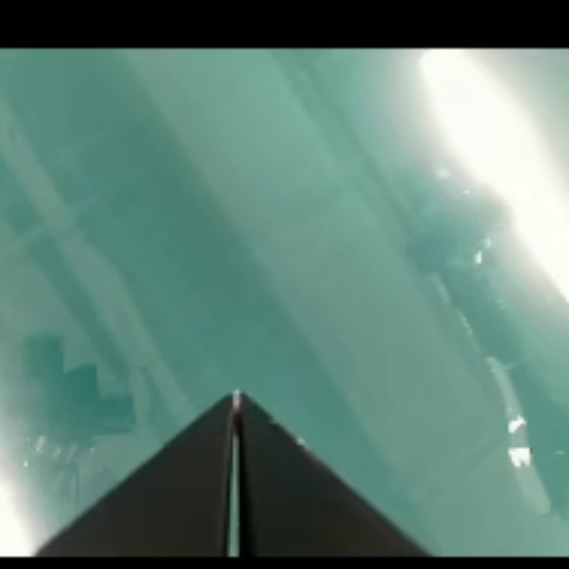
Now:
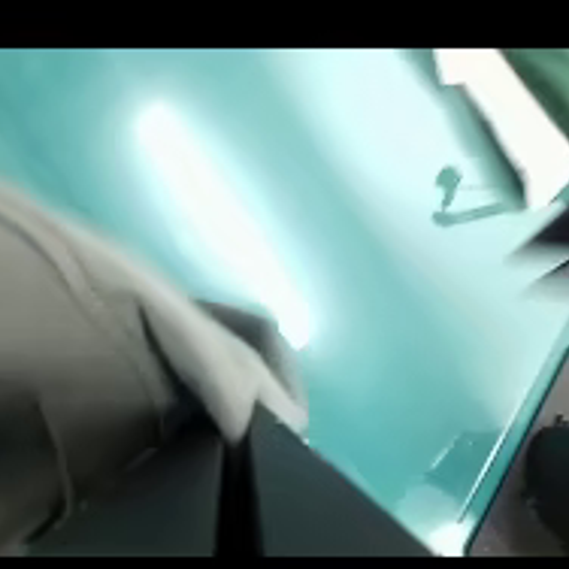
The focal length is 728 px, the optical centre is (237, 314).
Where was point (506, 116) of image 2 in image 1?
out of view
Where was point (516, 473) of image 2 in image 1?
out of view
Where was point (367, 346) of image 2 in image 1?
out of view
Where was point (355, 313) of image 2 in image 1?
out of view
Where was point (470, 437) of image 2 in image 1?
out of view
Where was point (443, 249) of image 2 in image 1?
out of view
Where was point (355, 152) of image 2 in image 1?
out of view
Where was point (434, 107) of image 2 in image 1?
out of view
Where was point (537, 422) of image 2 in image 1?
out of view
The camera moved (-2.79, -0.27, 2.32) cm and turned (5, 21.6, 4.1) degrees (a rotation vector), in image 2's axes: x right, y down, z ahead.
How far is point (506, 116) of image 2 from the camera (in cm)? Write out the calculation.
Match in image 1: out of view, so can't triangulate
Depth by eye ≈ 79.9 cm
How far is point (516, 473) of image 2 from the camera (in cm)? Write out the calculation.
Match in image 1: out of view, so can't triangulate
Depth by eye ≈ 68.3 cm
